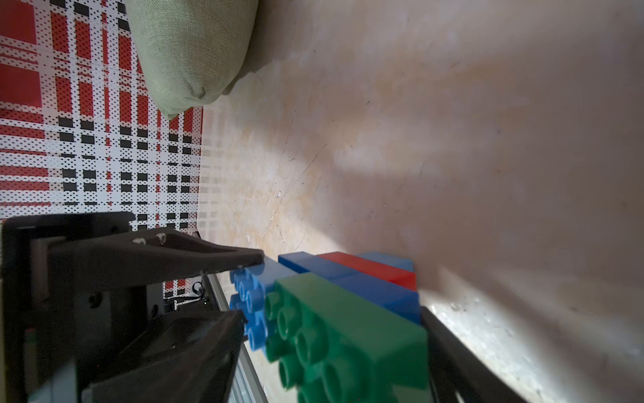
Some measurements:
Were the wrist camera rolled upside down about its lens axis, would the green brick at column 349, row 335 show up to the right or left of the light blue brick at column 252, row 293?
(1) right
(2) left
(2)
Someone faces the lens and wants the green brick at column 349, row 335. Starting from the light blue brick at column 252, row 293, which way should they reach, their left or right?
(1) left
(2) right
(1)
